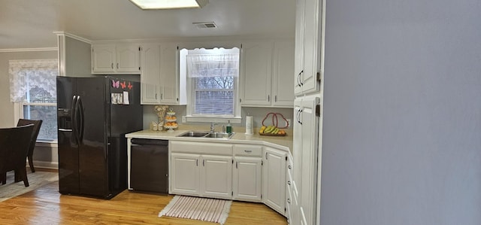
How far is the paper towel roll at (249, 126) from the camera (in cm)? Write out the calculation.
Edge pixels: (249, 115), (249, 135)
Physical span ≈ 27.5 cm
Span in pixels = 135 - 115 = 20 px
Focal length ≈ 240 px
Distance from the camera = focal length * physical span / span in pixels = 240 * 27.5 / 20 = 330.0 cm
